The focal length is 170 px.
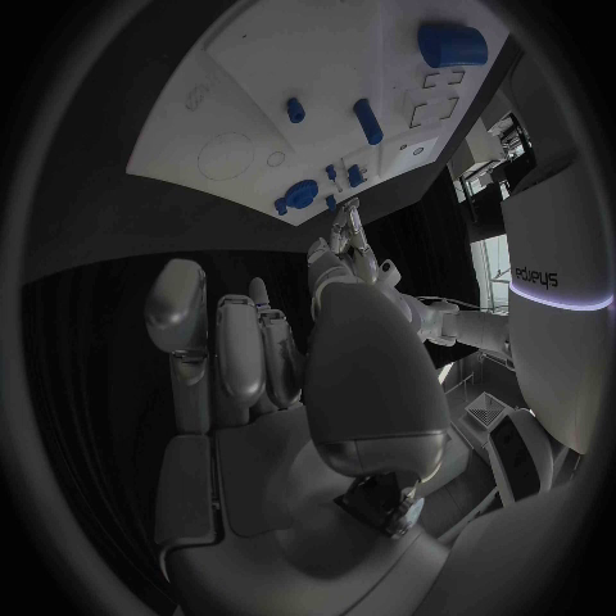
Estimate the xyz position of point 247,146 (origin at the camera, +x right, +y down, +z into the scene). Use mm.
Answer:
(-58, -132, 144)

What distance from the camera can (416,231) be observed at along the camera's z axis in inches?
51.40

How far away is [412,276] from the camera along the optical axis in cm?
143.8

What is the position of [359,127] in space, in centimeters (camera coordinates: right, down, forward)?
(6.3, -15.9, 14.6)

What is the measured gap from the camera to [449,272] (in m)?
1.167

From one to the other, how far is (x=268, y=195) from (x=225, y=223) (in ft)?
0.302

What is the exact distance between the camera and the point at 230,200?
0.733 ft

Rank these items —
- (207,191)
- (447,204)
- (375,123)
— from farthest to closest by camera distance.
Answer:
1. (447,204)
2. (207,191)
3. (375,123)

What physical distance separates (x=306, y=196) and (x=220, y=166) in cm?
15.3

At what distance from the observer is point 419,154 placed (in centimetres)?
23.1

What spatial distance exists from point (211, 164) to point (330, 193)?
24.6cm

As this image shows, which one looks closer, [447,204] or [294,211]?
[294,211]

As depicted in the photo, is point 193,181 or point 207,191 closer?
point 193,181

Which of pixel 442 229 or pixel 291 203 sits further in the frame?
pixel 442 229

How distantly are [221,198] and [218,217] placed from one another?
4.9cm

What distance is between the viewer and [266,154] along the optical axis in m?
0.166

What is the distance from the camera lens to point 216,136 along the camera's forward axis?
11.5 centimetres

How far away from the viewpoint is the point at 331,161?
221mm

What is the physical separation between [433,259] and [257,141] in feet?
5.436

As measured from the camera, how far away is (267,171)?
0.196 meters

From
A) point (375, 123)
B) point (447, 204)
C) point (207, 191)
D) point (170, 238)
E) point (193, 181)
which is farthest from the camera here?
point (447, 204)

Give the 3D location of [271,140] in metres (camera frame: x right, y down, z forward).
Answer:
(-0.033, -0.142, 0.149)

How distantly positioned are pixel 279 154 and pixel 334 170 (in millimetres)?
101
